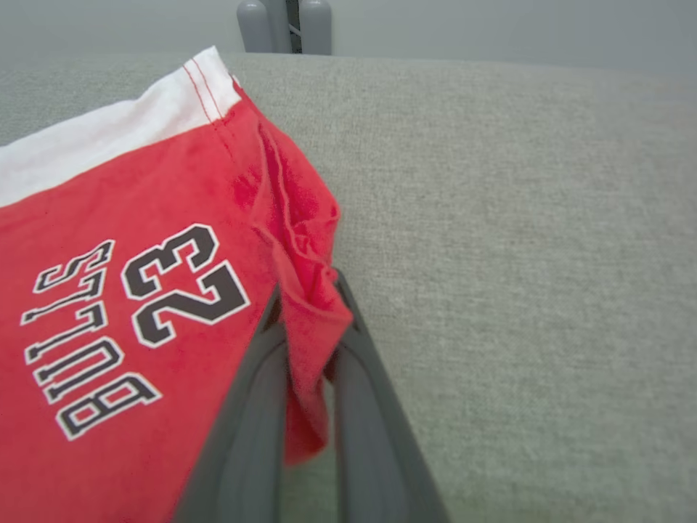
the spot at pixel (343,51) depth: 46.0 centimetres
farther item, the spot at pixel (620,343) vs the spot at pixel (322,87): the spot at pixel (322,87)
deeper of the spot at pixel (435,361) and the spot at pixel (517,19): the spot at pixel (517,19)
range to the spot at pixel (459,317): 12.1 centimetres
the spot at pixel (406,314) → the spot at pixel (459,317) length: 1.7 centimetres
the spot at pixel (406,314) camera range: 12.1 centimetres
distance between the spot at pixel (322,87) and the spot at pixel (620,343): 16.5 centimetres
